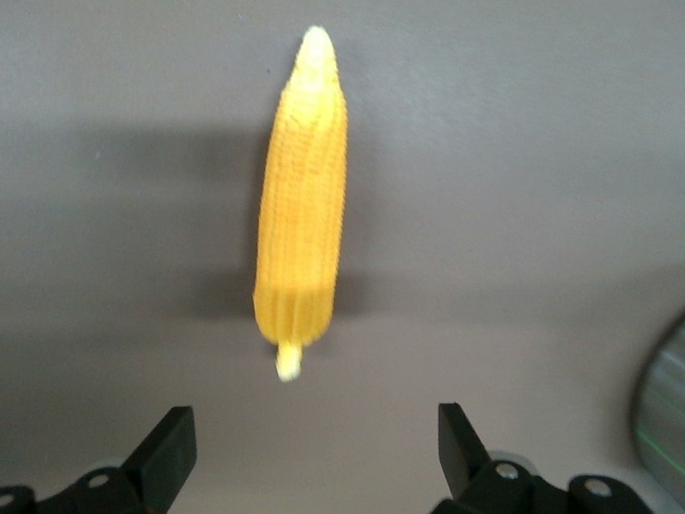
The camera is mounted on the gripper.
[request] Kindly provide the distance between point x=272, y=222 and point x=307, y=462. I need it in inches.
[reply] Approximately 8.3 in
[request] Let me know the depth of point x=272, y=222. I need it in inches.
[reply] Approximately 9.3 in
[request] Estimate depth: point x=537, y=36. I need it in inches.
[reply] Approximately 9.7 in
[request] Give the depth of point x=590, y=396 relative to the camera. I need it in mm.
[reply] Approximately 332 mm
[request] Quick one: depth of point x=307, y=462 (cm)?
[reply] Approximately 33.4 cm
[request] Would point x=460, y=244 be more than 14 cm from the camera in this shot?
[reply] Yes
